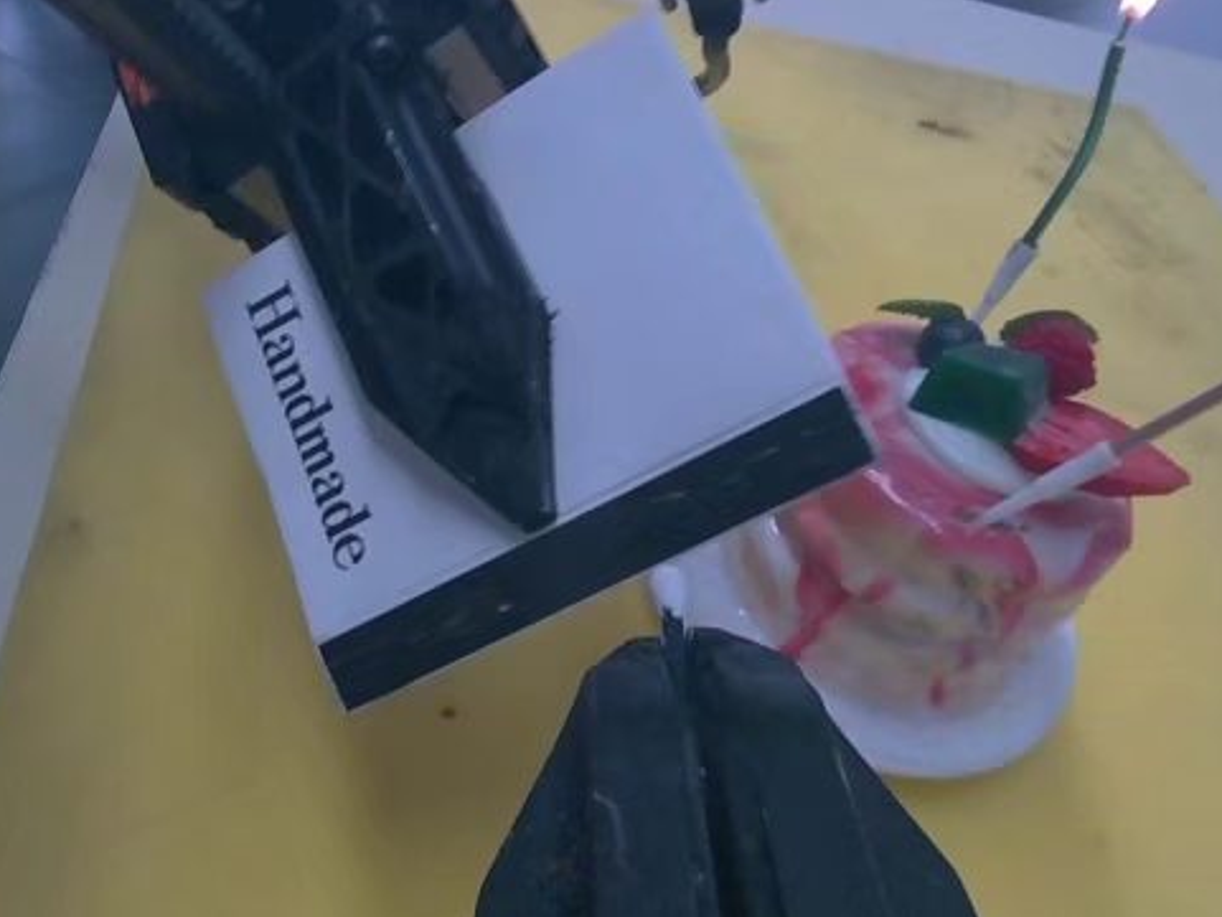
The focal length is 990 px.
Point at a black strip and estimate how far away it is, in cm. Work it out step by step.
Pixel: (809, 448)
Edges: (334, 679), (856, 423)
Span in pixels = √((856 - 334)² + (679 - 423)²) = 581 px
Actual span ≈ 7.5 cm
Distance = focal length × actual span / span in pixels = 990 × 7.5 / 581 = 12.8 cm
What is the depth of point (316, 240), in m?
0.129
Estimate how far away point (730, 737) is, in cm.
7.7
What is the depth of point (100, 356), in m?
0.257
